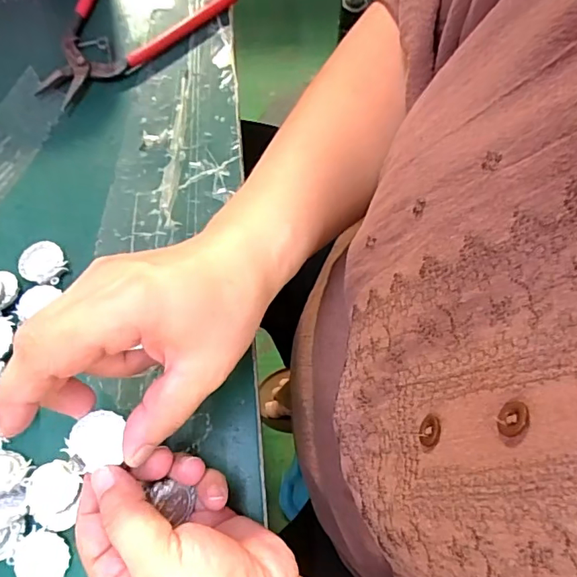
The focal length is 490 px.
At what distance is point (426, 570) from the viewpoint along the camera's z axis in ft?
0.612

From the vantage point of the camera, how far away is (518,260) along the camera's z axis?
0.574ft

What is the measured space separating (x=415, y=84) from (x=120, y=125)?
0.196 meters

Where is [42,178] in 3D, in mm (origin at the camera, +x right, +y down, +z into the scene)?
(-162, -71, 332)

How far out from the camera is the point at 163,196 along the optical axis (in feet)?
1.075

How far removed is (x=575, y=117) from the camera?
6.39 inches

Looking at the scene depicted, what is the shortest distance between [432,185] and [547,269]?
5.6 centimetres

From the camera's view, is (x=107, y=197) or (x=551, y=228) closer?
(x=551, y=228)

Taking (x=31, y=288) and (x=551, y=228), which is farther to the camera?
(x=31, y=288)

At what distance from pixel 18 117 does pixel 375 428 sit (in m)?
0.312

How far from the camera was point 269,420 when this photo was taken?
0.796 meters

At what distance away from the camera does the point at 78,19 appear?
0.370 m

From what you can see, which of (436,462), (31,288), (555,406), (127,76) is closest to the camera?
(555,406)

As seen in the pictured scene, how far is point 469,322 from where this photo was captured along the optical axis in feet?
0.620

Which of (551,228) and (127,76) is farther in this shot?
(127,76)

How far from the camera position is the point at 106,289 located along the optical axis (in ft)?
0.623

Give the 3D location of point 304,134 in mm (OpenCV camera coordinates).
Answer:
(9, -82, 276)

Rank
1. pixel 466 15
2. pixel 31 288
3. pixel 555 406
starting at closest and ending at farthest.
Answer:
pixel 555 406, pixel 466 15, pixel 31 288

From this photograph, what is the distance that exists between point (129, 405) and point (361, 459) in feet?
0.457

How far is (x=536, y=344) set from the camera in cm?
16.8

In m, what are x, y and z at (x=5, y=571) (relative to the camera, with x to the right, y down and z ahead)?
(-0.151, 0.152, 0.243)

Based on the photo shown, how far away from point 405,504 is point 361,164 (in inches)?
6.95

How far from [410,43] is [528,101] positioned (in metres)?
0.101
